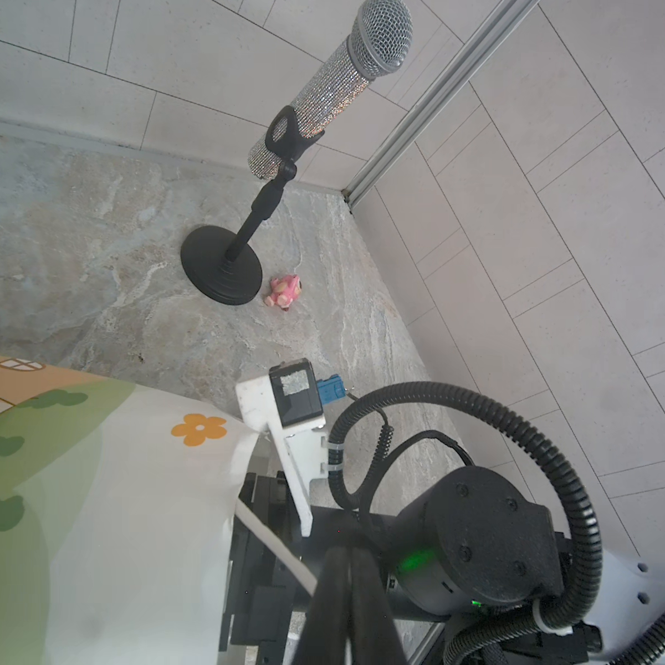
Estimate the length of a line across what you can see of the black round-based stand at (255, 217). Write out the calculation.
Actual size: about 23.4 cm
Edge pixels: (201, 292), (320, 131)
Size in pixels = sqrt((320 - 201)^2 + (292 - 131)^2) = 200 px
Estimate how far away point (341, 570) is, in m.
0.083
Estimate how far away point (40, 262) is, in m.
0.378
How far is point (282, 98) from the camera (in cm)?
58.1
